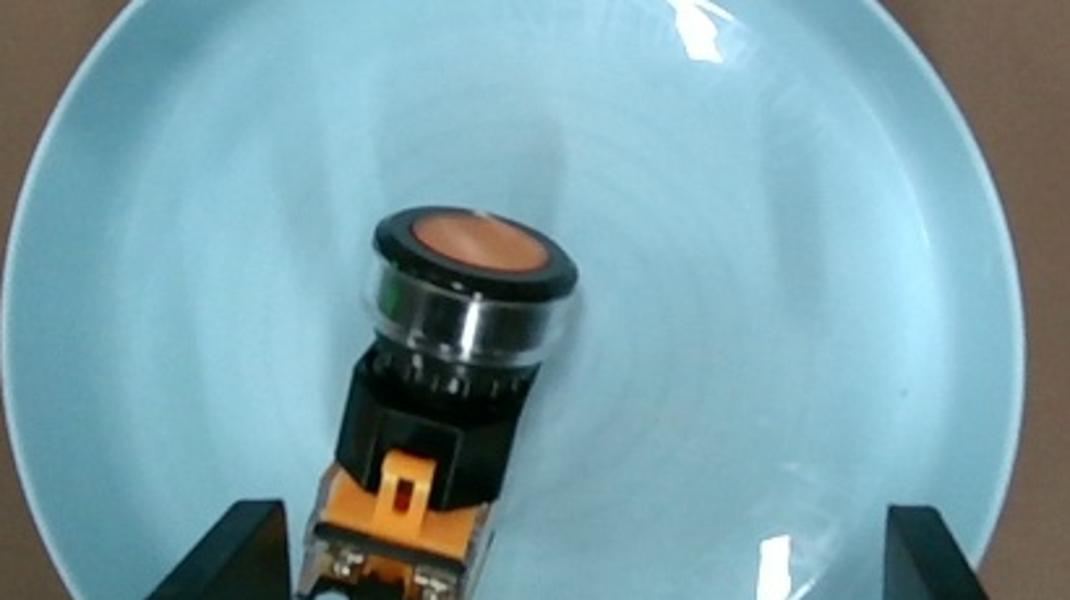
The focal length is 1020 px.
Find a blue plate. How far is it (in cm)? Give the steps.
Location: (852, 220)
Opposite edges: (1, 318), (1021, 318)
Span in the image = 1021 - 1 = 1020 px
Actual span ≈ 18.5 cm
Depth = focal length × actual span / span in the image = 1020 × 18.5 / 1020 = 18.5 cm
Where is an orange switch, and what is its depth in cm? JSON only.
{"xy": [442, 416], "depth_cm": 16.8}
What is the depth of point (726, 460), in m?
0.201
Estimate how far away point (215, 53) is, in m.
0.191
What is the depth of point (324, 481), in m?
0.173
